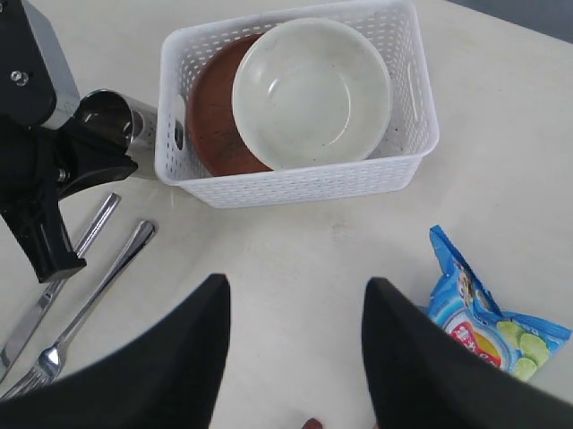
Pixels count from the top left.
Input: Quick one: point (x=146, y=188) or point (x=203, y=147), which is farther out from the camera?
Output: Point (x=146, y=188)
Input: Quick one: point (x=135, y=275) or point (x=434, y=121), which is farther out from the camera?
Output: Point (x=135, y=275)
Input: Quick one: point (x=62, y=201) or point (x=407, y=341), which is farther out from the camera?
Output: Point (x=62, y=201)
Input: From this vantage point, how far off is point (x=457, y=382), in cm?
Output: 6.9 cm
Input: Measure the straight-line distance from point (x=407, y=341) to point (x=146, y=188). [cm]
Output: 39.8 cm
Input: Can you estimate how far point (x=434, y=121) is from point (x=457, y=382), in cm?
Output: 26.8 cm
